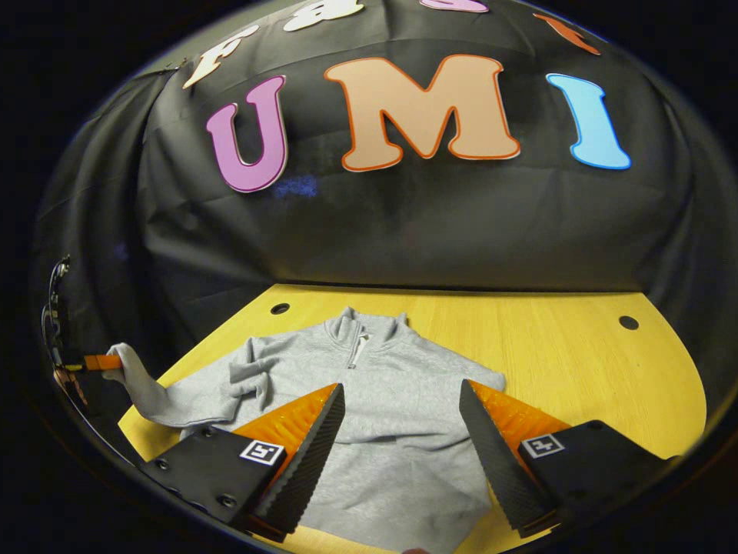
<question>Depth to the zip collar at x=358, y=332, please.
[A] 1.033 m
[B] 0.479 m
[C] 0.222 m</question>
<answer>B</answer>
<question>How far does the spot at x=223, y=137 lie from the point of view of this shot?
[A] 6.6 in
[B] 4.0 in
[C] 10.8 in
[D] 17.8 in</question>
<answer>D</answer>
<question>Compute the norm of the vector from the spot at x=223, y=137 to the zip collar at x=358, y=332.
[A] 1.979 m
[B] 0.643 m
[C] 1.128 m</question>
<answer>B</answer>
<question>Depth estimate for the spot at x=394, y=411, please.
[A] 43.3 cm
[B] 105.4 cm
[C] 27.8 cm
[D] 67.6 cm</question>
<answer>C</answer>
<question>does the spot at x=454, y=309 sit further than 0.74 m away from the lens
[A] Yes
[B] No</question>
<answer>B</answer>
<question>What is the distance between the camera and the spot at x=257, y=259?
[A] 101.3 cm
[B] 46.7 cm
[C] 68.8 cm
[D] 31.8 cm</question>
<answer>C</answer>
